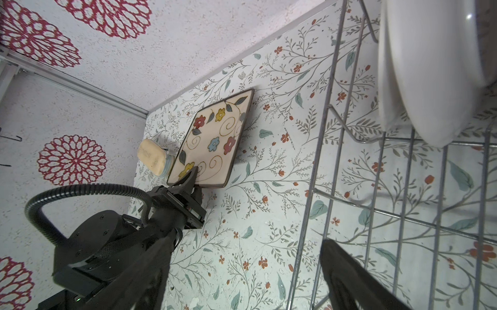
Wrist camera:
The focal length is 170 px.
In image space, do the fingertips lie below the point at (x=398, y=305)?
No.
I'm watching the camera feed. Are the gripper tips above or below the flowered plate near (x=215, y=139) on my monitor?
The gripper tips appear below the flowered plate near (x=215, y=139) in the camera image.
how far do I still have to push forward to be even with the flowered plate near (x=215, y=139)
297 millimetres or so.
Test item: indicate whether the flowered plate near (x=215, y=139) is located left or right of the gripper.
For the flowered plate near (x=215, y=139), it's left.
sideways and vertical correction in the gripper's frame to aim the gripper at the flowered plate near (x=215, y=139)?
Move 67 millimetres to the left and 66 millimetres down.
